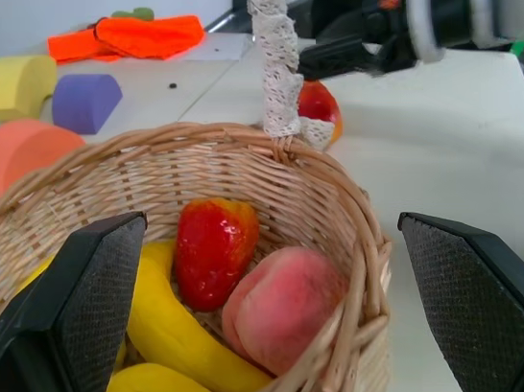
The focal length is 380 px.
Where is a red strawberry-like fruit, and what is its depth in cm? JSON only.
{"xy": [211, 248], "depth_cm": 22.4}
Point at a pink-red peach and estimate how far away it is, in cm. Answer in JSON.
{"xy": [285, 306], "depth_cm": 17.1}
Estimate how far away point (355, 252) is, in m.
0.142
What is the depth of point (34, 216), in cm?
21.7
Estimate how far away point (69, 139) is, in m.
0.386
